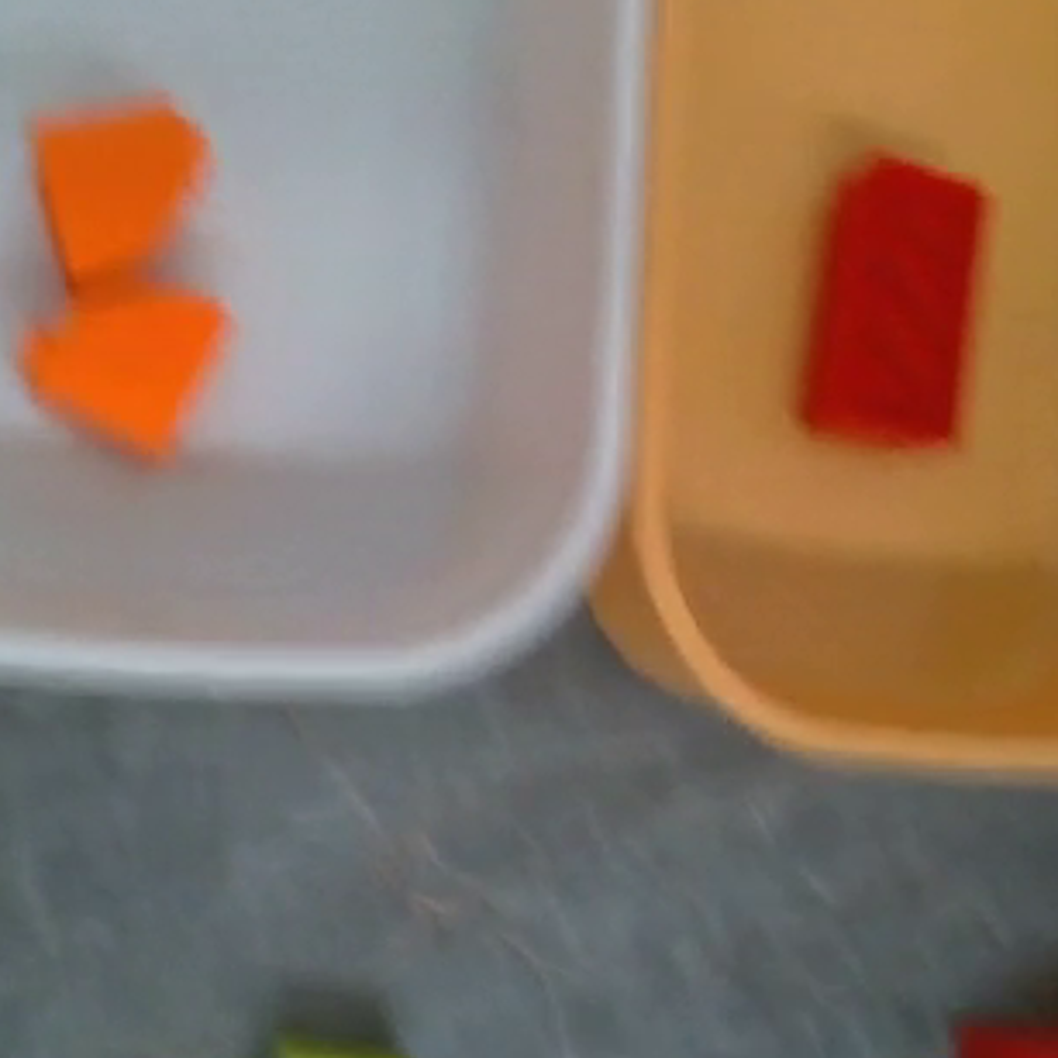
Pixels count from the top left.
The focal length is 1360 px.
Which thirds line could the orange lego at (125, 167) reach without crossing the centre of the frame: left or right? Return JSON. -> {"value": "left"}
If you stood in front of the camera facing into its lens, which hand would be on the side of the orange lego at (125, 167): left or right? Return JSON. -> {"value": "right"}
